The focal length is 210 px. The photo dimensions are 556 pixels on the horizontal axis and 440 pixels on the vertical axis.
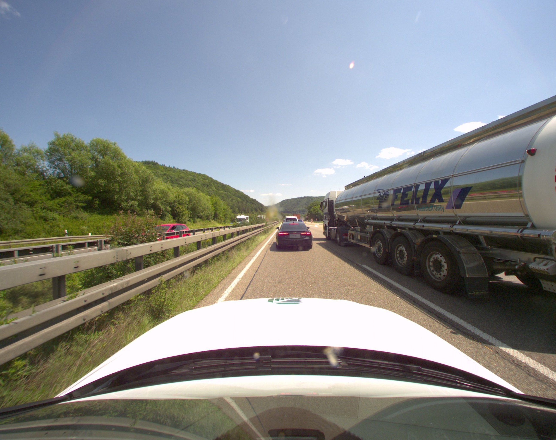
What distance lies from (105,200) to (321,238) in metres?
34.4

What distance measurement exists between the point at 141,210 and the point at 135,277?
1669 inches

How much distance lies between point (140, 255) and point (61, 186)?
31.8m

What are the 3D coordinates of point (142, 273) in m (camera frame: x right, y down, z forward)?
(-2.22, 0.86, 3.31)

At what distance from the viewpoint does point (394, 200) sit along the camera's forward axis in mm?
6151

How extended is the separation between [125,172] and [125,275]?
114 feet

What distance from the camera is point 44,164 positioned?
24119 millimetres

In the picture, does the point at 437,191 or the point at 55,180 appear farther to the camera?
the point at 55,180

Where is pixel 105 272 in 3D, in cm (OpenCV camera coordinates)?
(-264, 80, 311)

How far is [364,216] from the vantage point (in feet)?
29.4

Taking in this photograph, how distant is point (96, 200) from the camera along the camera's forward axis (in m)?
30.5

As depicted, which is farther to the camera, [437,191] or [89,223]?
[89,223]

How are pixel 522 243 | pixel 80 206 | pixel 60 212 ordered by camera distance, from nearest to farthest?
pixel 522 243 → pixel 60 212 → pixel 80 206

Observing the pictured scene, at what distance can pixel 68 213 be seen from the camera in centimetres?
2392

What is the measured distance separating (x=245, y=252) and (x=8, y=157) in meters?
31.2

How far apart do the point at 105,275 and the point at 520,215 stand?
6.17 m

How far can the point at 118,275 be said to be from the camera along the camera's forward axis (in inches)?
135

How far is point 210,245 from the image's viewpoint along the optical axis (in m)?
7.49

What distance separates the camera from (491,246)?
376 centimetres

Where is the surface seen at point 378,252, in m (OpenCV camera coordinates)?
(3.24, 1.12, 6.96)

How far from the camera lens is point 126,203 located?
3350 cm

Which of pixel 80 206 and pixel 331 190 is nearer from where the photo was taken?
pixel 331 190

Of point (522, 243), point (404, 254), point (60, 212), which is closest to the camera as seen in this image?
point (522, 243)
